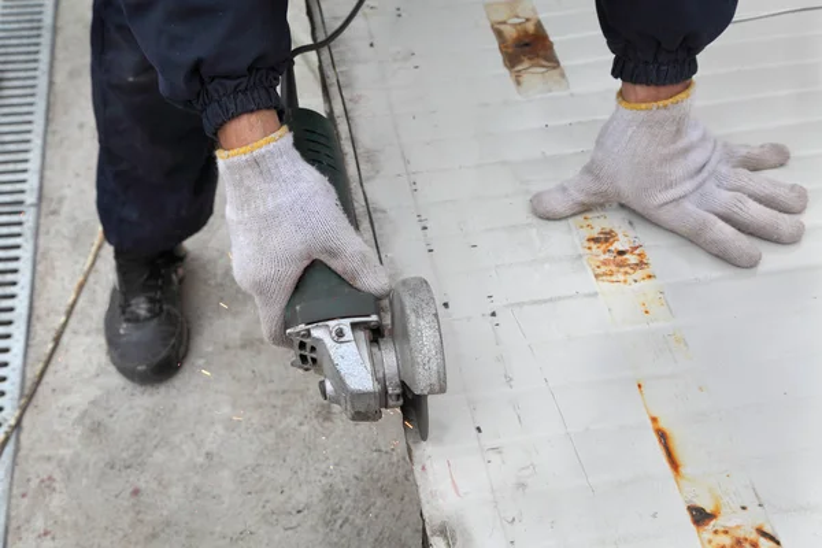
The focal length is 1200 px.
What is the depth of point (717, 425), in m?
0.952
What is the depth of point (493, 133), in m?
1.187
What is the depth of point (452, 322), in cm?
102.5
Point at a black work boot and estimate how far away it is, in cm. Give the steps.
Pixel: (147, 317)
Edge pixels: (144, 382), (151, 256)
Span in the image = sqrt((151 - 144)^2 + (382 - 256)^2) = 126 px
Actual span ≈ 13.3 cm
Depth = focal length * actual span / span in the image = 1200 * 13.3 / 126 = 126.7 cm
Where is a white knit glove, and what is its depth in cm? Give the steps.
Pixel: (682, 181)
Edge pixels: (592, 159), (803, 208)
Span in the image = sqrt((803 - 592)^2 + (208 - 159)^2) = 217 px
Actual span ≈ 19.1 cm
Depth = focal length * actual span / span in the image = 1200 * 19.1 / 217 = 105.6 cm
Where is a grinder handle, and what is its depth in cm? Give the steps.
Pixel: (318, 276)
Edge pixels: (313, 111), (329, 319)
Span in the image = sqrt((329 - 313)^2 + (319 - 111)^2) = 209 px
Actual span ≈ 15.5 cm
Depth = focal length * actual span / span in the image = 1200 * 15.5 / 209 = 89.0 cm
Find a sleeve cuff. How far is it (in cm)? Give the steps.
Pixel: (239, 99)
Edge pixels: (200, 111), (278, 84)
Span in the image = sqrt((278 - 200)^2 + (111 - 84)^2) = 83 px
Actual span ≈ 5.8 cm
Depth = focal length * actual span / span in the image = 1200 * 5.8 / 83 = 83.9 cm
